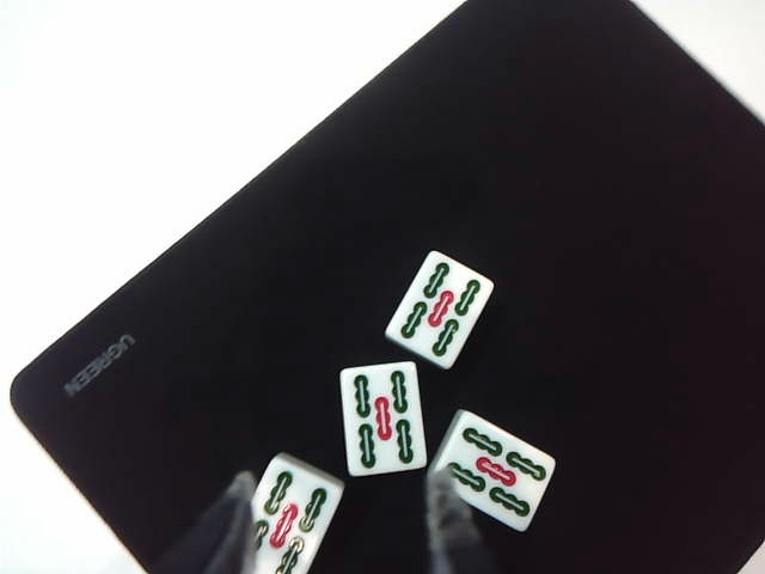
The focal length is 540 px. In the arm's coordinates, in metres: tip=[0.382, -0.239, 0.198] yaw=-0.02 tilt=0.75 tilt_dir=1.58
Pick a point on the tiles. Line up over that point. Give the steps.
Tiles: pixel (384, 419)
Where the gripper would land: (375, 459)
Gap right in the picture ≈ 0.003 m
Gap up in the picture ≈ 0.017 m
Picture right, in the arm's axes = (cos(yaw), sin(yaw)) = (cos(-0.02), sin(-0.02)) = (1.000, -0.020)
Picture up, in the arm's axes = (-sin(yaw), cos(yaw)) = (0.020, 1.000)
Move = gap right × picture right + gap up × picture up = 0.003 × (1.000, -0.020) + 0.017 × (0.020, 1.000) = (0.003, 0.017) m
Goal = tip + move = (0.382, -0.239) + (0.003, 0.017) = (0.385, -0.222) m
Distance to move = √(0.003² + 0.017²) = 0.017 m
Lined up to begin with (within 0.02 m)? 0.017 < 0.02, so yes
